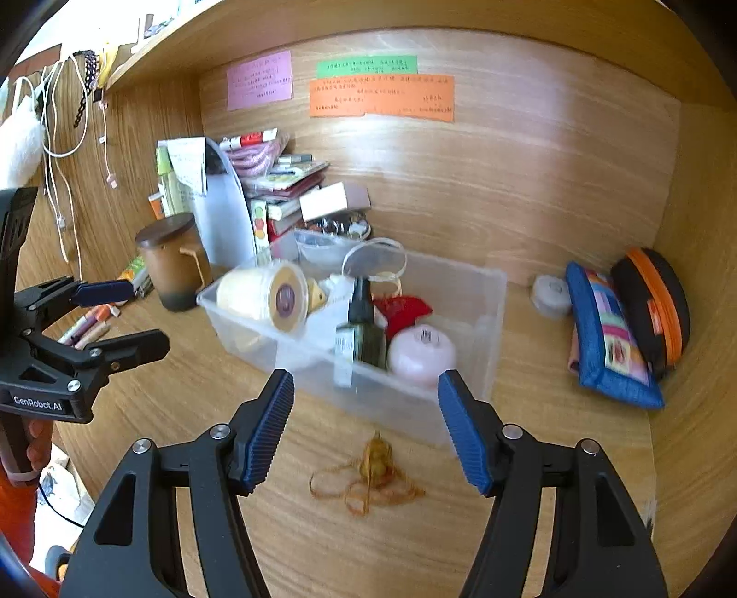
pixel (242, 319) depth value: 0.215 m.
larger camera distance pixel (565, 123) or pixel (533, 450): Pixel (565, 123).
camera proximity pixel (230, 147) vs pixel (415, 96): Pixel (415, 96).
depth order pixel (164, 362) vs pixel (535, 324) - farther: Pixel (535, 324).
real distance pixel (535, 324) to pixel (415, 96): 0.325 m.
